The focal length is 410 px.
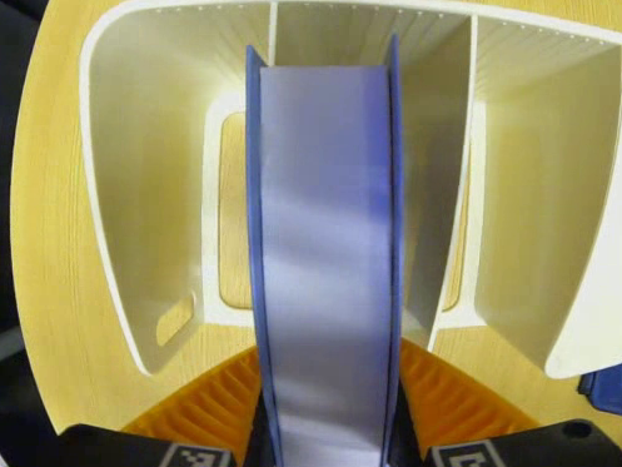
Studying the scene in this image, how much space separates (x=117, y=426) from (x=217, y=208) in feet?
0.998

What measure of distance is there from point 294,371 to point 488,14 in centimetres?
15.8

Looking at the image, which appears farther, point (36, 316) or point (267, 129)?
point (36, 316)

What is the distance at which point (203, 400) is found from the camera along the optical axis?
0.349 feet

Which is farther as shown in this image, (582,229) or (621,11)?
(621,11)

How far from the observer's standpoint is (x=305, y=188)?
0.104 metres

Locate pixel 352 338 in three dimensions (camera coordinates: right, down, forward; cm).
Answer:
(1.1, 3.4, 10.9)

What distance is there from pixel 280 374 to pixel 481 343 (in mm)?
261

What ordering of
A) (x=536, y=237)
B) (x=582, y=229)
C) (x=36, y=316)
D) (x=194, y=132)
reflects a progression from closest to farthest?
(x=582, y=229) → (x=536, y=237) → (x=194, y=132) → (x=36, y=316)

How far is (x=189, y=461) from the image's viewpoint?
71mm

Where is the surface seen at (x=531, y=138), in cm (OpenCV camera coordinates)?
(13.9, -6.5, 21.6)

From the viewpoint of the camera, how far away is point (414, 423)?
3.67 inches

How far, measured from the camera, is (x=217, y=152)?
294 millimetres

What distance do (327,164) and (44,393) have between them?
0.465 metres

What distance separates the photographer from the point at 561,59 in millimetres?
150

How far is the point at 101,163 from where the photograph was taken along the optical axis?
15.5 centimetres

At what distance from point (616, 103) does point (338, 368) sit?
0.165 meters

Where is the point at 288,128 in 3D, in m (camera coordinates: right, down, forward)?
(-0.006, -0.031, 0.101)

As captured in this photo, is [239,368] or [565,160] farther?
[565,160]

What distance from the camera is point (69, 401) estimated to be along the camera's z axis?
0.346 m

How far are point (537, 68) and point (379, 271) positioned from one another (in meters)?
0.164

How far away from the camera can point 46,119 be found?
0.293 meters

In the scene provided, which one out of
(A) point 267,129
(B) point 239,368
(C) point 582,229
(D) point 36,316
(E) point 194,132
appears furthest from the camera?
(D) point 36,316
